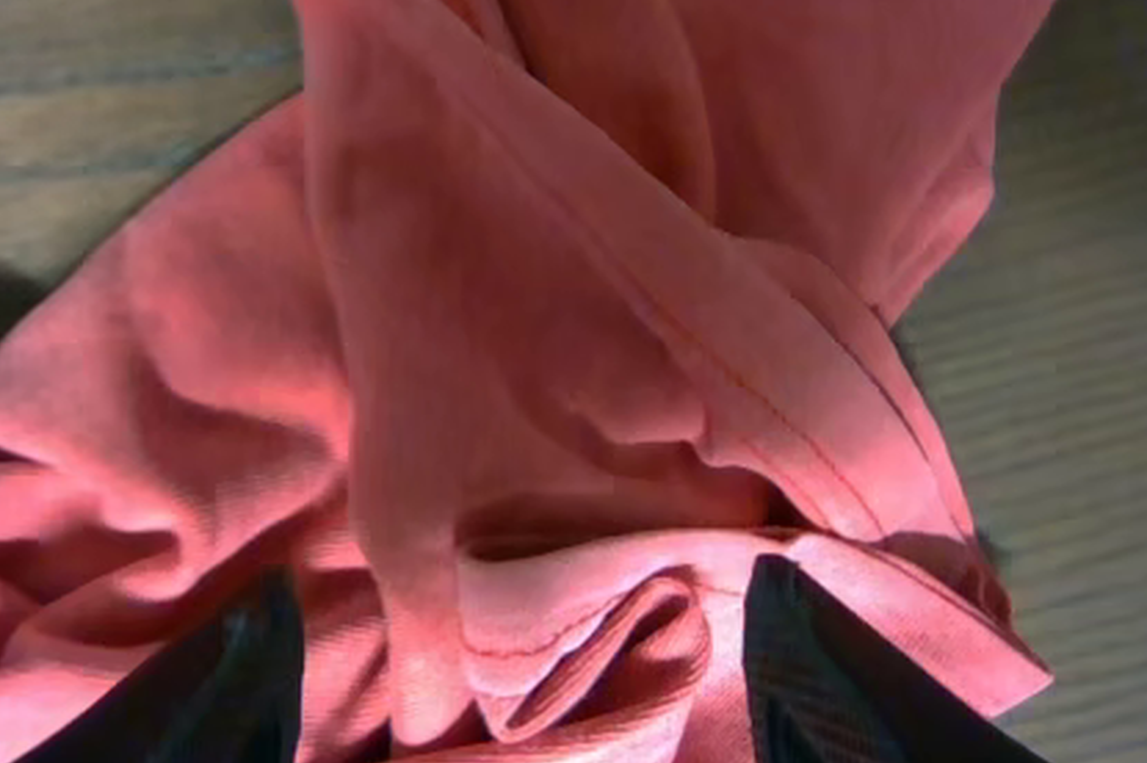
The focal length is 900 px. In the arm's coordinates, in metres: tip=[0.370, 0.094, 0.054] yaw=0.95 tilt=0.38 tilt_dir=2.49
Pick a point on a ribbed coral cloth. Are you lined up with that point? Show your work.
Ribbed coral cloth: at (465, 363)
Going straight down, the gripper lands at: (514, 571)
Error right in the picture ≈ -0.006 m
Error up in the picture ≈ 0.026 m
Picture right, in the arm's axes = (cos(yaw), sin(yaw)) = (cos(0.95), sin(0.95)) = (0.582, 0.813)
Picture up, in the arm's axes = (-sin(yaw), cos(yaw)) = (-0.813, 0.582)
Move = error right × picture right + error up × picture up = -0.006 × (0.582, 0.813) + 0.026 × (-0.813, 0.582) = (-0.025, 0.010) m
Goal = tip + move = (0.370, 0.094) + (-0.025, 0.010) = (0.345, 0.104) m
Length of the move = √((-0.025)² + 0.010²) = 0.027 m
Lined up (within 0.02 m)? 0.027 ≥ 0.02, so no
